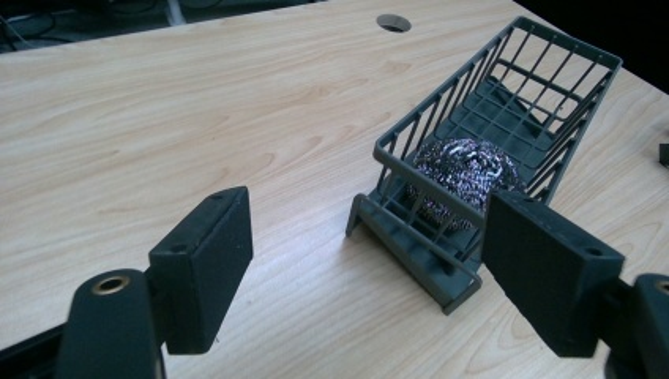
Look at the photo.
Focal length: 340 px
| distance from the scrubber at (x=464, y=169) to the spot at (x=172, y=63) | 32 cm |
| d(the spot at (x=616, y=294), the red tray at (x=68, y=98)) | Not found |
